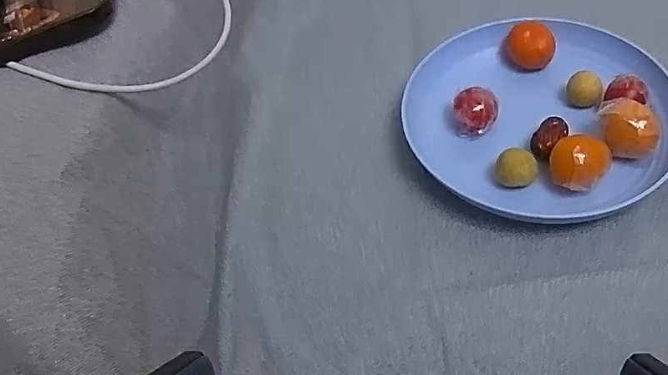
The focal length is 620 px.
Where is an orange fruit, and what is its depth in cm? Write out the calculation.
Location: (581, 158)
Opposite edges: (570, 189), (588, 136)
Size in pixels = √((588 − 570)² + (189 − 136)²) = 56 px
Real size ≈ 3.5 cm
Depth = focal length × real size / size in pixels = 620 × 3.5 / 56 = 38.8 cm
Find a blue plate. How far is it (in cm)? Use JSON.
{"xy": [465, 59], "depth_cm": 46.2}
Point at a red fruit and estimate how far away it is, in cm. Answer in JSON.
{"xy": [628, 86], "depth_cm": 41.1}
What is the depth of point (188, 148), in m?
0.35
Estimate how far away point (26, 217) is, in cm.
23.9
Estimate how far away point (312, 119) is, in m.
0.46
